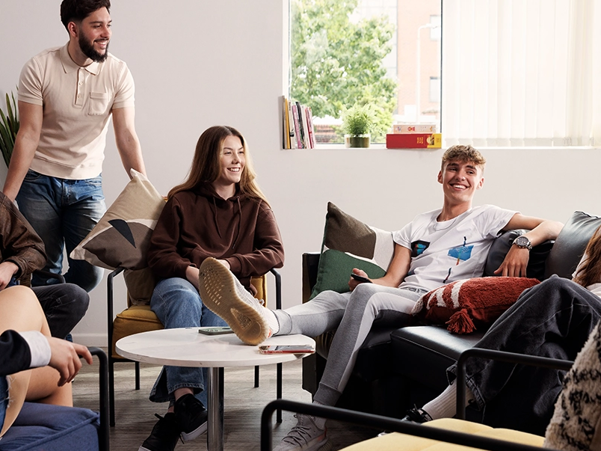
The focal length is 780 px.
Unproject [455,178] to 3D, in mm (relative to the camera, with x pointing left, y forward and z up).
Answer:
(-692, 3506, 211)

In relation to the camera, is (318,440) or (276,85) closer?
(318,440)

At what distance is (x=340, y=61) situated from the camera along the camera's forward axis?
191 inches

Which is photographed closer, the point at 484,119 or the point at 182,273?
the point at 182,273

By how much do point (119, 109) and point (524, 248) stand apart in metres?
2.04

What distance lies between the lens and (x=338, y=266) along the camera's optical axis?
11.2 feet

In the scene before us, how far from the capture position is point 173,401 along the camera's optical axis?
8.85 feet

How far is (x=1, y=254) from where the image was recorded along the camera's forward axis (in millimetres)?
3133

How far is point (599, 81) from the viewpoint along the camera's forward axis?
15.4 ft

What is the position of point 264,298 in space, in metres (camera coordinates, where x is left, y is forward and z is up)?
(0.17, 3.57, -0.33)

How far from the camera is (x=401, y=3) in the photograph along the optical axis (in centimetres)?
485

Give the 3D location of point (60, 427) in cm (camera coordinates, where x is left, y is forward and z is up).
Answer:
(52, 167, -43)

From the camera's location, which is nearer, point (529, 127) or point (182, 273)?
point (182, 273)

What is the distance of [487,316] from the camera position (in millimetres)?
2823

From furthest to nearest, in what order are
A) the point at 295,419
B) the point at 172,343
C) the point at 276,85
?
the point at 276,85 > the point at 295,419 > the point at 172,343

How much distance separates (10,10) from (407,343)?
3.18 m

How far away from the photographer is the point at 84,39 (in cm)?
361

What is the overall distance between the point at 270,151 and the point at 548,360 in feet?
10.2

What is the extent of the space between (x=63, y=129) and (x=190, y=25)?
1.19 m

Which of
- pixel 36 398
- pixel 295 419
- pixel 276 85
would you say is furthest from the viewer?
pixel 276 85

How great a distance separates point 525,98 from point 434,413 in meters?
2.87

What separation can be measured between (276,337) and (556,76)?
9.68ft

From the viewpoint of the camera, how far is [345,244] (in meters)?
3.56
